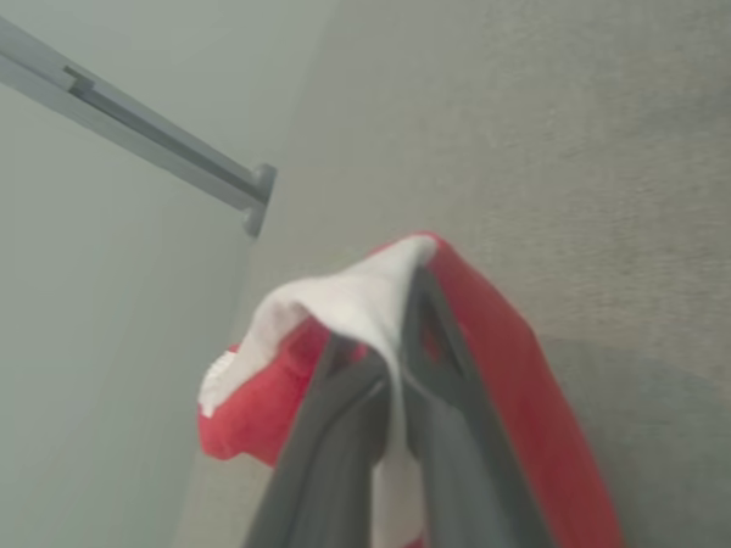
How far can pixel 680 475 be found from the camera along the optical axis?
0.20 meters

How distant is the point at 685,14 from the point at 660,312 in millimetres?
164

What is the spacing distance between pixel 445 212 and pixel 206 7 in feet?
1.98

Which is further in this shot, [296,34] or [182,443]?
[296,34]

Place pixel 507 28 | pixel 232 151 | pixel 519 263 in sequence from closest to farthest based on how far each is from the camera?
pixel 519 263, pixel 507 28, pixel 232 151

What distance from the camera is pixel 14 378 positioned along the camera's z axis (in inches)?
22.80

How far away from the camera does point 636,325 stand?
231mm

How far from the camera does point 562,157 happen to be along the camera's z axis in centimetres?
29.4

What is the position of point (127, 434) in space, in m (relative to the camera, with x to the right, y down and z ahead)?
(-0.242, 0.161, 0.648)

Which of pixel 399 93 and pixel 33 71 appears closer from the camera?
pixel 399 93

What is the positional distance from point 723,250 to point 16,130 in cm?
63.2

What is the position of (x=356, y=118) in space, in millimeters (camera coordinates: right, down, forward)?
(-8, -127, 482)

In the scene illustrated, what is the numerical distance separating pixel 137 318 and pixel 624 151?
0.55 metres

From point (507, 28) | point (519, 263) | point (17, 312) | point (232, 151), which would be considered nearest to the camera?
point (519, 263)

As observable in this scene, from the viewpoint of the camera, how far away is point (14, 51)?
608 mm

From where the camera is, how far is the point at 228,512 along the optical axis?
0.37 meters

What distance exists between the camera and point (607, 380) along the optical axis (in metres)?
0.23

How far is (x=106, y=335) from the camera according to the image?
0.64 m

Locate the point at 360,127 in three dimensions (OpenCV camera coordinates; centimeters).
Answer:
(-0.5, -11.7, 47.1)

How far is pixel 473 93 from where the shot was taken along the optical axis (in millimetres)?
374

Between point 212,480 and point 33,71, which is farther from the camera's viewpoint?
point 33,71

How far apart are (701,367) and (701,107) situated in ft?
0.39

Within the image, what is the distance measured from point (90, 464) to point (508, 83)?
53.3cm
